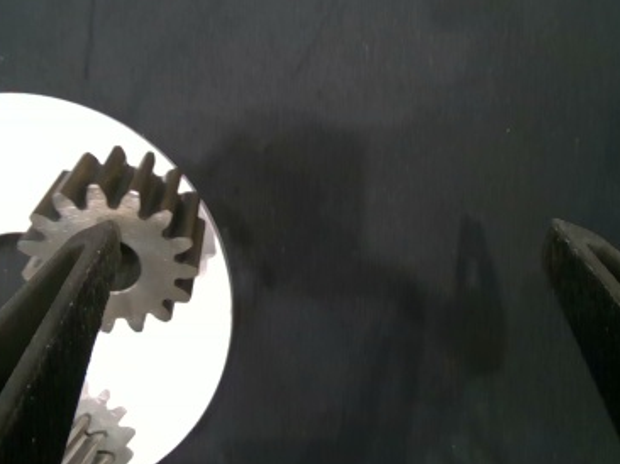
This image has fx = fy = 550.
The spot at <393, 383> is 0 centimeters above the work surface.
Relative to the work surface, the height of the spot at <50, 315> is 9 centimeters.
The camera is 18 centimeters above the work surface.
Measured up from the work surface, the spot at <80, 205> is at 6 centimeters.
